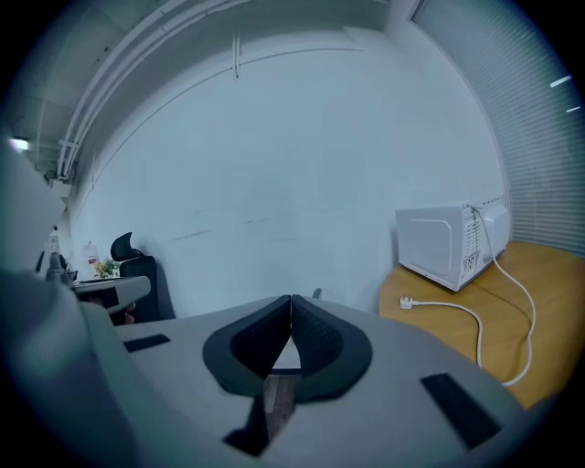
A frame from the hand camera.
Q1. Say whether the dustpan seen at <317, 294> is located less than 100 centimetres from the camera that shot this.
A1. Yep

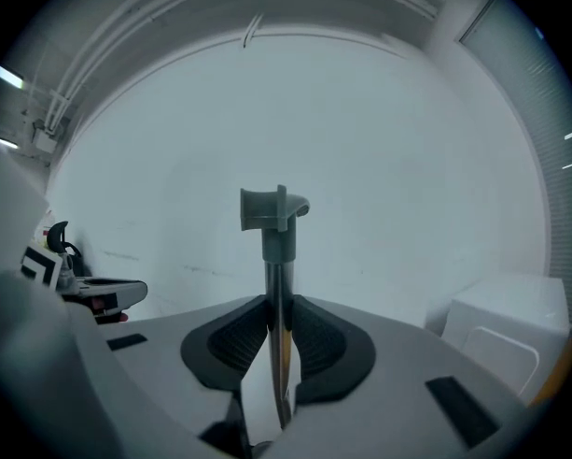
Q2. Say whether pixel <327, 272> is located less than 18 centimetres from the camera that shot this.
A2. Nope

